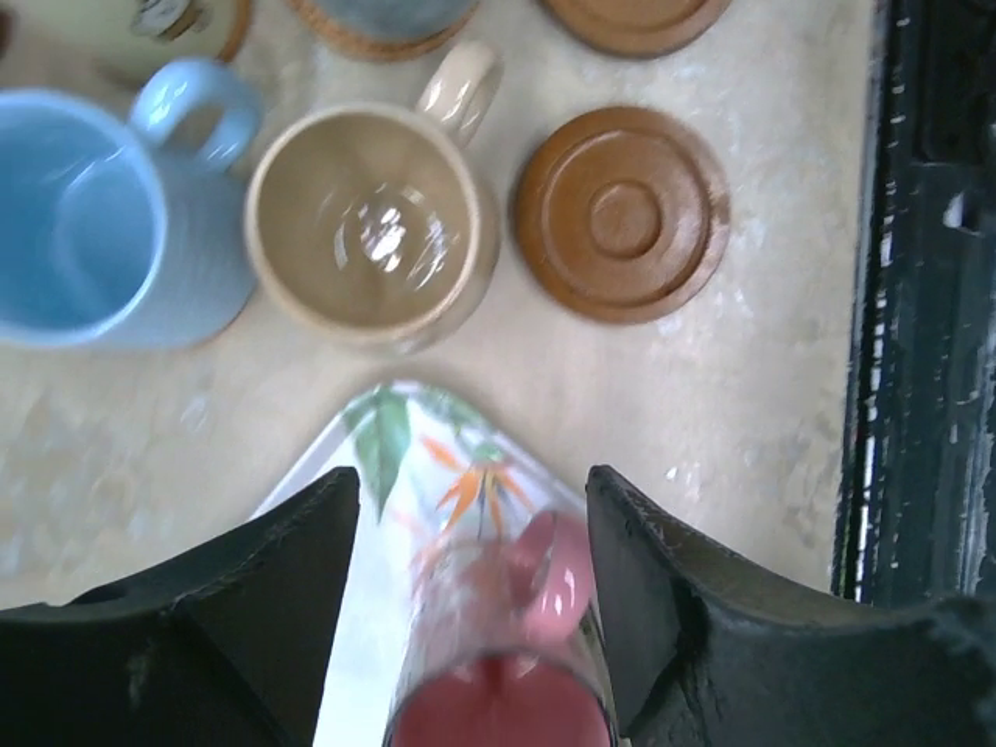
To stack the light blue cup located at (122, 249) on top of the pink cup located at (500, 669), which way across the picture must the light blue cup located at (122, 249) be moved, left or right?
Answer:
right
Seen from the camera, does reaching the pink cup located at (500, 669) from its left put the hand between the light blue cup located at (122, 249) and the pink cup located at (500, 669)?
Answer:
yes
